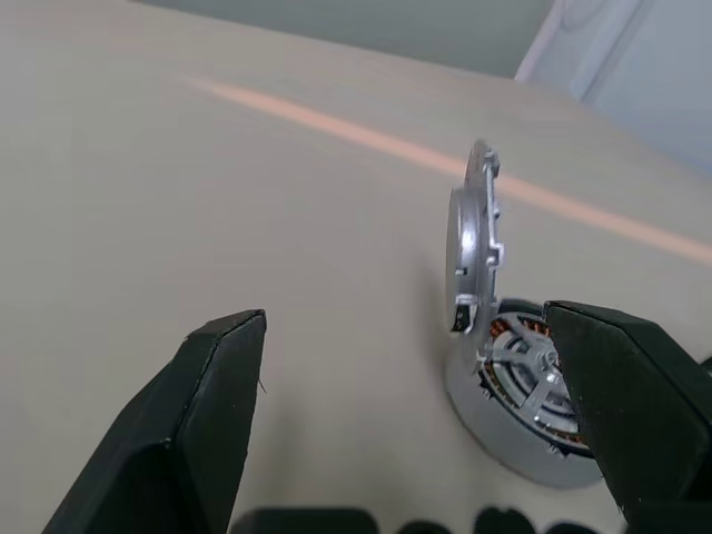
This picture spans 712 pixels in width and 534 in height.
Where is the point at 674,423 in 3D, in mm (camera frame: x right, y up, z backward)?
(46, -22, -62)

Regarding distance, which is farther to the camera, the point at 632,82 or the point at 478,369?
the point at 632,82

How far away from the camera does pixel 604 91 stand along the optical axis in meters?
0.937

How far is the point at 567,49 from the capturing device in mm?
974

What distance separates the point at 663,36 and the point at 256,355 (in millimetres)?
1080

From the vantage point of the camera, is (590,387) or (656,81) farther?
(656,81)

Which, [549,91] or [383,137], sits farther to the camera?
[549,91]

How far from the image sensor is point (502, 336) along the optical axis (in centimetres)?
20.7

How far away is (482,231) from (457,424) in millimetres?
97

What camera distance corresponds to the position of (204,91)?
378 mm

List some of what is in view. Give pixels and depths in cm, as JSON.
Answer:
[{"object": "housing", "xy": [523, 395], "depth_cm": 18.4}, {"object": "lid", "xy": [474, 237], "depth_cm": 14.8}]

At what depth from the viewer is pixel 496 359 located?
19.4 centimetres

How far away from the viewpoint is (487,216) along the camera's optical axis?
5.66 inches

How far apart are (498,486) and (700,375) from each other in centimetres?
13.9

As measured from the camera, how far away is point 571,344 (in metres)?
0.093

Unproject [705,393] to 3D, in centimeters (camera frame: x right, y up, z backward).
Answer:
(5.0, -1.8, -6.1)

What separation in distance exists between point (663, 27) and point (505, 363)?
98.4 cm

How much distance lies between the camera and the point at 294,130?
36.7cm
